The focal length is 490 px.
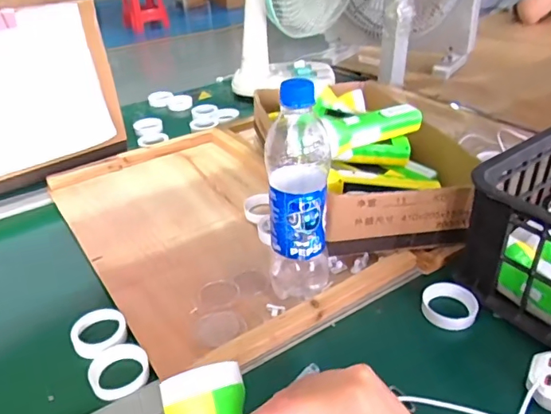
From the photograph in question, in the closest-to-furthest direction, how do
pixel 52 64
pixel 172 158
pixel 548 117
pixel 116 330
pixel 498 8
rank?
pixel 116 330
pixel 52 64
pixel 172 158
pixel 548 117
pixel 498 8

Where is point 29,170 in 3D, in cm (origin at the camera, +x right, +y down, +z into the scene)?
(-39.1, -5.8, 77.5)

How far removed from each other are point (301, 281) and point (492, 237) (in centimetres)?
20.3

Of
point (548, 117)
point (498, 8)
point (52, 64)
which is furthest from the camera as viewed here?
point (498, 8)

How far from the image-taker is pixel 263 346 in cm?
46.6

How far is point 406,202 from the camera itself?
0.519m

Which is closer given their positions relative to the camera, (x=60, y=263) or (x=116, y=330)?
(x=116, y=330)

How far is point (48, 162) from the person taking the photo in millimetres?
776

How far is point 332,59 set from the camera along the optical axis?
1.268m

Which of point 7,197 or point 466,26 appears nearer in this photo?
point 7,197

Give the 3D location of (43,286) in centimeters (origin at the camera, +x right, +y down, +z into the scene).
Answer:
(-39.9, 13.6, 83.7)

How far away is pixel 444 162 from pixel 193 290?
386mm

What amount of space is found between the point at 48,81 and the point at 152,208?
25.6 cm

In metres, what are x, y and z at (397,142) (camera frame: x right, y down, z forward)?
(0.169, -0.088, 0.671)

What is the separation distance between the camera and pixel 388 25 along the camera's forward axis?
1016mm

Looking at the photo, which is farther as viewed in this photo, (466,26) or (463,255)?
(466,26)

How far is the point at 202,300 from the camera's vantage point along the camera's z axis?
1.758 feet

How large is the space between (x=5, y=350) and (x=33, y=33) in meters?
0.513

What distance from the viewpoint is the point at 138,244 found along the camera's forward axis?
0.632m

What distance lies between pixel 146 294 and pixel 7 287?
39.4 centimetres

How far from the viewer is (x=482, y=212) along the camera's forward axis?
0.476 metres

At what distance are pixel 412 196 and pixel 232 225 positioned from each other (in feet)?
0.830

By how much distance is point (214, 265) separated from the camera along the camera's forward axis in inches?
23.36
